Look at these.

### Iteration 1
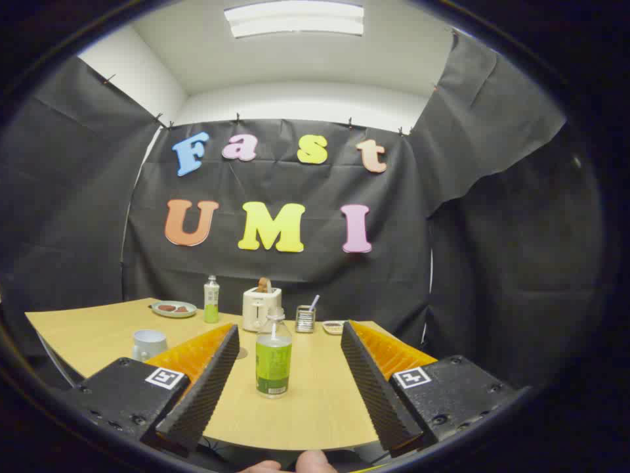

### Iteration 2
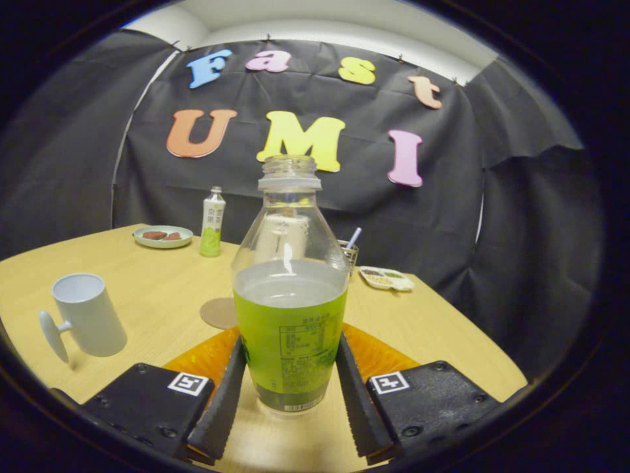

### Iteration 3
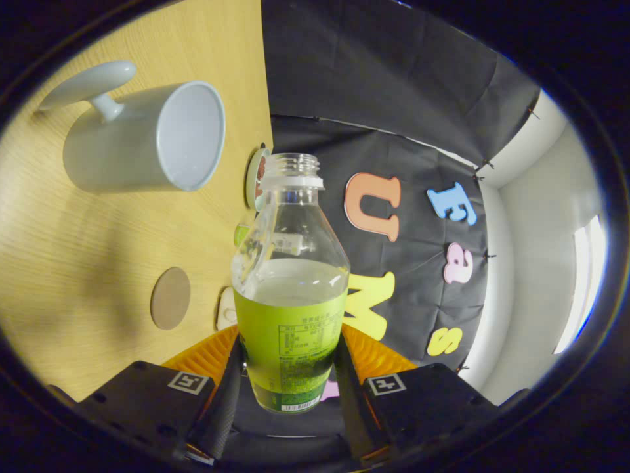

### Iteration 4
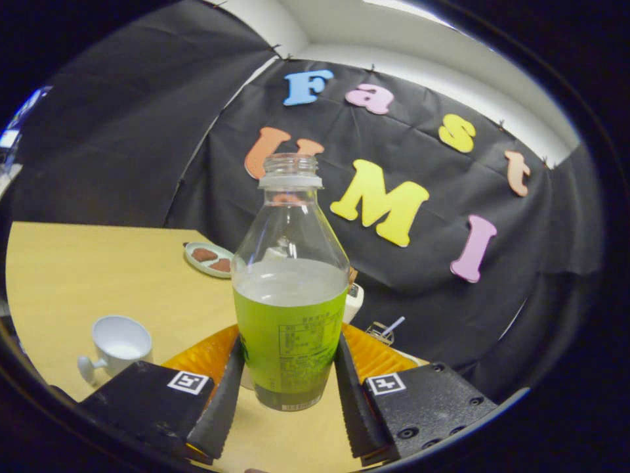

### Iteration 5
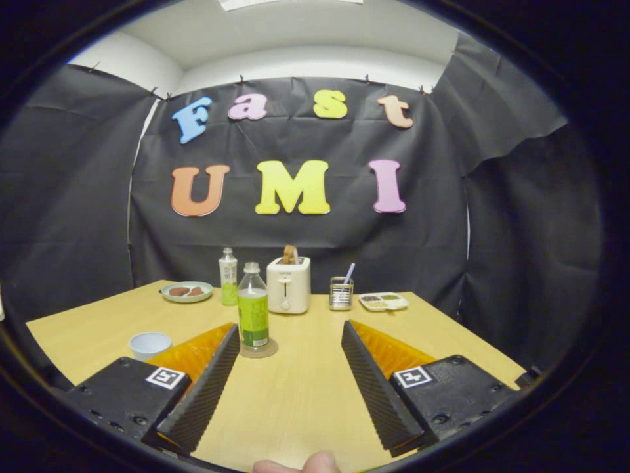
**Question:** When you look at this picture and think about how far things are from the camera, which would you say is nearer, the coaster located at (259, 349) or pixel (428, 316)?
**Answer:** the coaster located at (259, 349)

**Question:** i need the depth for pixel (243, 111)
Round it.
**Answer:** 93 cm

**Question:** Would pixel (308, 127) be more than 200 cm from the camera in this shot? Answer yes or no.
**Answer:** no

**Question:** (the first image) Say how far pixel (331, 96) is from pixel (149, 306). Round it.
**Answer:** 217 cm

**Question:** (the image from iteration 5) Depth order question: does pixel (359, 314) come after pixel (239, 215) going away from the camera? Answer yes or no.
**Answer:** no

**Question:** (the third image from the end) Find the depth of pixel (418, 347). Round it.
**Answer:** 82 cm

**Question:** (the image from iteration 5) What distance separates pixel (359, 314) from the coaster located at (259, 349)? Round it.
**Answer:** 34 cm

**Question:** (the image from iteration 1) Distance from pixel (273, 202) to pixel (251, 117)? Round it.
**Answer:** 90 cm

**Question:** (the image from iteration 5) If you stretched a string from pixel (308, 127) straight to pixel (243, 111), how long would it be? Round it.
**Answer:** 39 cm

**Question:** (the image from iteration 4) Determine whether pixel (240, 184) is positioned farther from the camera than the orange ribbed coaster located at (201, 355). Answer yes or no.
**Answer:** yes

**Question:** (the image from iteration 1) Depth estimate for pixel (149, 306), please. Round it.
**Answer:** 71 cm

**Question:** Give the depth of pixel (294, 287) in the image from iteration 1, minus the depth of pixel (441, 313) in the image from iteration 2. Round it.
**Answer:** 60 cm

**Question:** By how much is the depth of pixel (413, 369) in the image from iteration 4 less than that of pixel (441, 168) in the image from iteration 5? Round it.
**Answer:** 83 cm

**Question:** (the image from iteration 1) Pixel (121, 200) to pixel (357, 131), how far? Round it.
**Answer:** 168 cm

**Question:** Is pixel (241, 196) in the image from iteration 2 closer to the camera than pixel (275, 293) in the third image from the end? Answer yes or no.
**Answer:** no

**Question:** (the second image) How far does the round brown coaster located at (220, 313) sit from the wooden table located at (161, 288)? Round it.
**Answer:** 14 cm

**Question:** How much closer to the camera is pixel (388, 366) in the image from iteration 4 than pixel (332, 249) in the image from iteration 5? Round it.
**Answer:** 84 cm

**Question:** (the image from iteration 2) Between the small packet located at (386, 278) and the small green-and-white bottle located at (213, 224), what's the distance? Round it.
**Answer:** 52 cm

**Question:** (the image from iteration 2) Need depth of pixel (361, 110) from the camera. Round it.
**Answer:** 76 cm

